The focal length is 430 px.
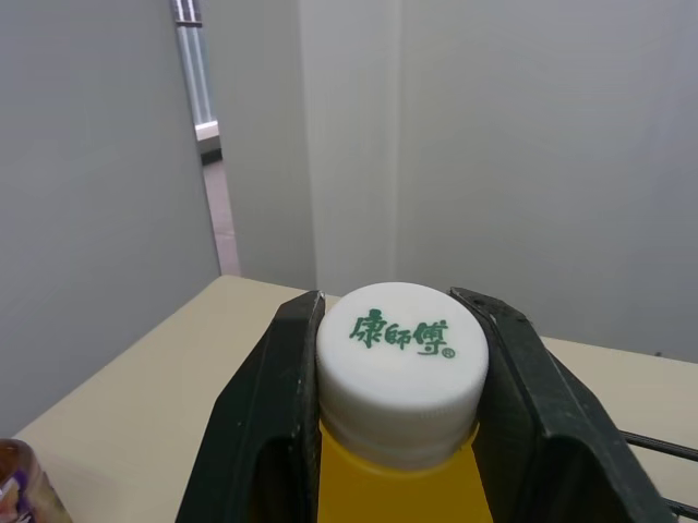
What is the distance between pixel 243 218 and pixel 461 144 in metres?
0.455

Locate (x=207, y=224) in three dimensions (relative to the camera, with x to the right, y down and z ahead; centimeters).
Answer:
(-26.4, -6.8, 78.4)

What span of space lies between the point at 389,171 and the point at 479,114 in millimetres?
213

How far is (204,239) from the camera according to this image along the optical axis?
2.571 ft

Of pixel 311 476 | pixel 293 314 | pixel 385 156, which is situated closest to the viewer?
pixel 311 476

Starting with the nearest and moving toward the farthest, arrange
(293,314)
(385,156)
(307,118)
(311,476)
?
(311,476)
(293,314)
(307,118)
(385,156)

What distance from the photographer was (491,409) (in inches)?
2.80

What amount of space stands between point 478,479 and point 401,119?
33.94 inches

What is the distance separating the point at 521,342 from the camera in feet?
0.234

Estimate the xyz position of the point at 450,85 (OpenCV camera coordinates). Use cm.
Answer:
(19.3, -34.0, 81.2)

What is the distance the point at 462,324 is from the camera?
0.077 meters

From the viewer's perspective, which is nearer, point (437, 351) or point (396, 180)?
point (437, 351)

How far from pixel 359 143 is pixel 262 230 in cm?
25.1

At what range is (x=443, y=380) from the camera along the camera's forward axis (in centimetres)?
6.8

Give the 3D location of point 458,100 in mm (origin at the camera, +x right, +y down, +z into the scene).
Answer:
(209, -312, 817)

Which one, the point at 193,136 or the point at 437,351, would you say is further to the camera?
the point at 193,136

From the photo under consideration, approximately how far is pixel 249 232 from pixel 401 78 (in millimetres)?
429

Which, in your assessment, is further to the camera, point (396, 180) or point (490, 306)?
point (396, 180)

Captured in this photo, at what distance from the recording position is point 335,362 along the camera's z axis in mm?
72

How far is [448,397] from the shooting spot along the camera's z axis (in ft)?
0.218

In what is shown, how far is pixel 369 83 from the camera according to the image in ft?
2.625

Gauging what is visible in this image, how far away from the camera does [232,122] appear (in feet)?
2.452
